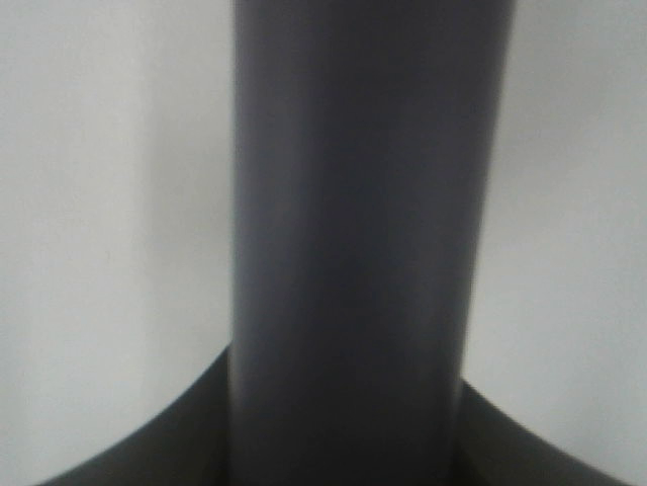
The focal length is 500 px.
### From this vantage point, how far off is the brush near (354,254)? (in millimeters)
64 mm

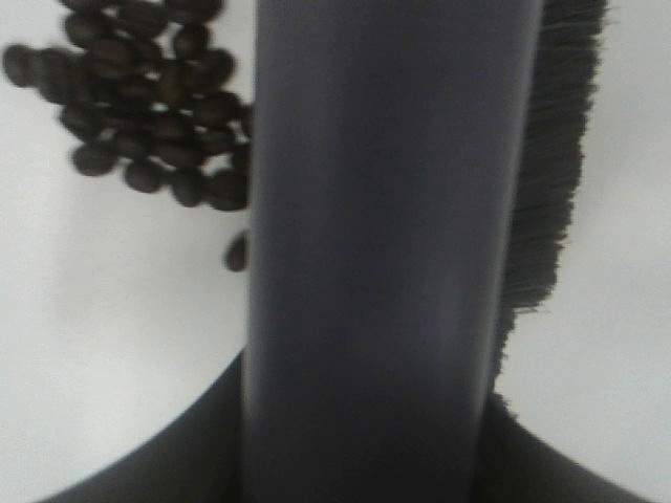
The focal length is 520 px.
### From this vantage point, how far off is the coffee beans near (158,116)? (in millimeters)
114 mm

